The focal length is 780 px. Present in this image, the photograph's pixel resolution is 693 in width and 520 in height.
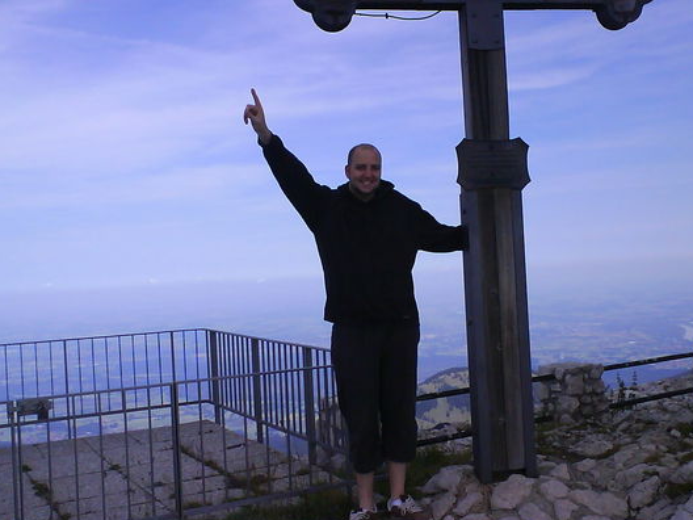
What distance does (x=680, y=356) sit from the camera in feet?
30.6

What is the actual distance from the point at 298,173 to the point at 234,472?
3.36m

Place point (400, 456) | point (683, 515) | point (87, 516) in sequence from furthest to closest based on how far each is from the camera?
point (87, 516)
point (400, 456)
point (683, 515)

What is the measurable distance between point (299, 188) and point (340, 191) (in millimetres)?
284

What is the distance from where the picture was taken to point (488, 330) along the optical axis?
18.8 feet

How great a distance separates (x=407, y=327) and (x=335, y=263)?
0.67 metres

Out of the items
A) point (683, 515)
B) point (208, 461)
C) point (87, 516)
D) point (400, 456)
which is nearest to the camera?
point (683, 515)

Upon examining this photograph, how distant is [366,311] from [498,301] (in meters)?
1.10

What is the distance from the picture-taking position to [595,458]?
6409 mm

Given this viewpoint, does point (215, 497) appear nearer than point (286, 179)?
No

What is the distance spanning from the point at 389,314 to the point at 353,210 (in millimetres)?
752

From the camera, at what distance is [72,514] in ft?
21.6

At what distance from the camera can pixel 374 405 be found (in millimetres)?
5353

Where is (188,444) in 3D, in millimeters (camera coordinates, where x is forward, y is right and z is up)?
(8682, -1746, -2038)

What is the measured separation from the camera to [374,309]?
5.24 m

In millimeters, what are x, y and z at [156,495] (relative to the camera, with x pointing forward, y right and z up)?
(6822, -1643, -2044)

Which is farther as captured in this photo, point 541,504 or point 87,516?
point 87,516

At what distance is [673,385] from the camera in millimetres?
11199

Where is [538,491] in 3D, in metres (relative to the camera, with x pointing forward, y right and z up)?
(5.47, 1.36, -1.64)

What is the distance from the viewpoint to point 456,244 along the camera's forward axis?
18.9 feet

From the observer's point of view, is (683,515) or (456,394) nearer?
(683,515)

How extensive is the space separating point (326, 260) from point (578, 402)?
4.25 m

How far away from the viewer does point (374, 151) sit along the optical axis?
17.3 ft
